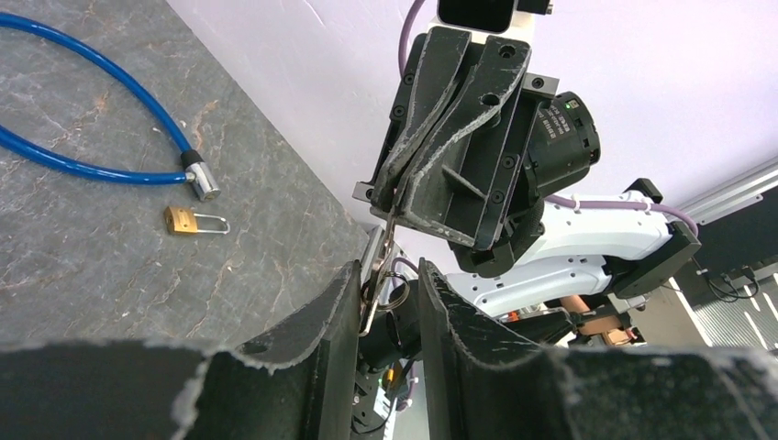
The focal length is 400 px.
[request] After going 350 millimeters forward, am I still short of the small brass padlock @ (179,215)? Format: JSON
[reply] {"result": false}
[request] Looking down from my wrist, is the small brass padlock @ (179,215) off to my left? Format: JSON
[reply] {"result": true}
